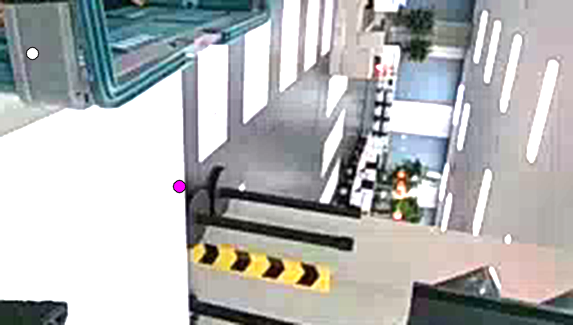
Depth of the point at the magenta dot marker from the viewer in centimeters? 70 cm
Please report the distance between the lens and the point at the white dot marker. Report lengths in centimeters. 21 cm
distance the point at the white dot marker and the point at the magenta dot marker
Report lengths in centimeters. 50 cm
